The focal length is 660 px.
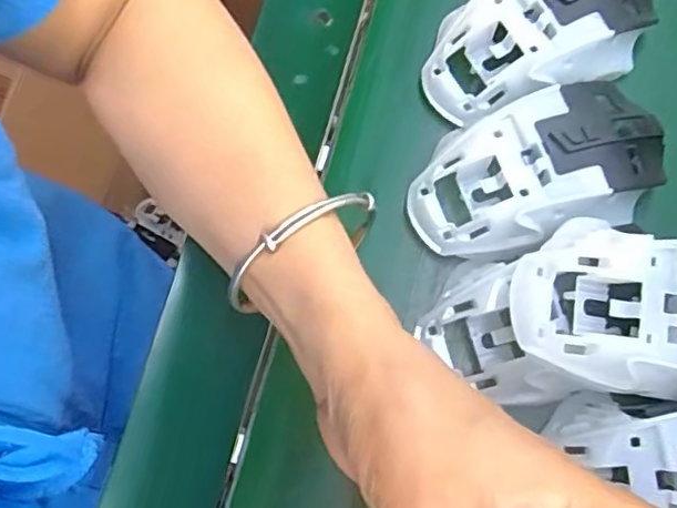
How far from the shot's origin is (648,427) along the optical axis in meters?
0.255

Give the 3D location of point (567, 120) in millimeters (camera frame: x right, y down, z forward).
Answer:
(98, -57, 283)

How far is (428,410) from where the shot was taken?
19.3 cm

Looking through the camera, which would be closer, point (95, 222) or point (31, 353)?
point (31, 353)

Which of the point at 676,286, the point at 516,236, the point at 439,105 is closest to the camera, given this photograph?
the point at 676,286

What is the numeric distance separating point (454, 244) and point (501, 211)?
0.026m

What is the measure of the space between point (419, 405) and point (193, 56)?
167 millimetres

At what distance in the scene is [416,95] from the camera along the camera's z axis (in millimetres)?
328

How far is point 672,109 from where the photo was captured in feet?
1.138

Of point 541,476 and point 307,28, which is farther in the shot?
point 307,28

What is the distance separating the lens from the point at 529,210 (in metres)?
0.280

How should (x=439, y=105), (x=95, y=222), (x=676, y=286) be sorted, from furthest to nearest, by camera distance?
(x=95, y=222)
(x=439, y=105)
(x=676, y=286)

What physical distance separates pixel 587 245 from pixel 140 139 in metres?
0.183

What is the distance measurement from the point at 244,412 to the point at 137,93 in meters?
0.146

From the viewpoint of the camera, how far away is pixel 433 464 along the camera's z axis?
183mm

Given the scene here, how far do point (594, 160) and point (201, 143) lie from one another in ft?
0.535

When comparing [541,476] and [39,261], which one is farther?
[39,261]

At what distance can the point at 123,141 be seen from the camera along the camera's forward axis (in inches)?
11.33

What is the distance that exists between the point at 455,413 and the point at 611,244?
9.8 centimetres

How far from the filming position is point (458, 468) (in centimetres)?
18.5

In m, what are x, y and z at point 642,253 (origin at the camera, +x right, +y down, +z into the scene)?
(0.113, 0.000, 0.246)

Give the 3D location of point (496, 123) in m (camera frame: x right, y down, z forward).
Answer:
(0.069, -0.057, 0.289)

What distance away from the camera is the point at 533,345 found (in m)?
0.252
